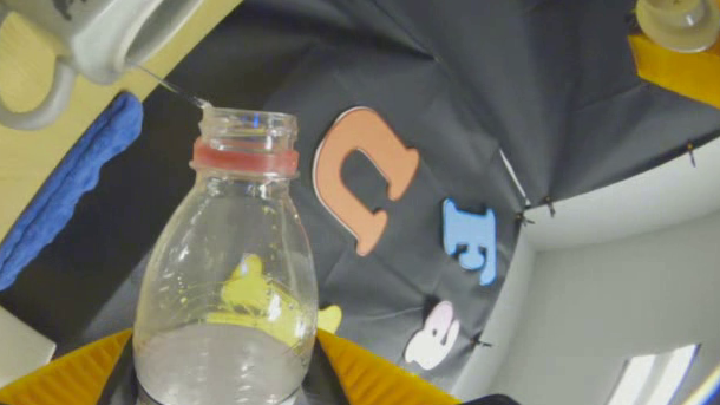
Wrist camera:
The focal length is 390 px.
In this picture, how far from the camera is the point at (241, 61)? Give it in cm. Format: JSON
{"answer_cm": 71.9}
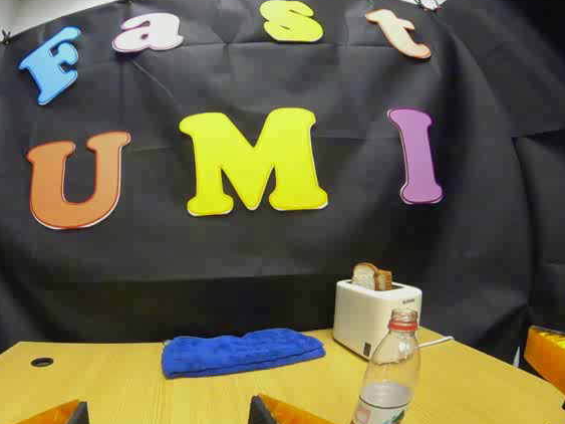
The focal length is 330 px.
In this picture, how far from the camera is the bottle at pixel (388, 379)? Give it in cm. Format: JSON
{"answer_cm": 26.4}
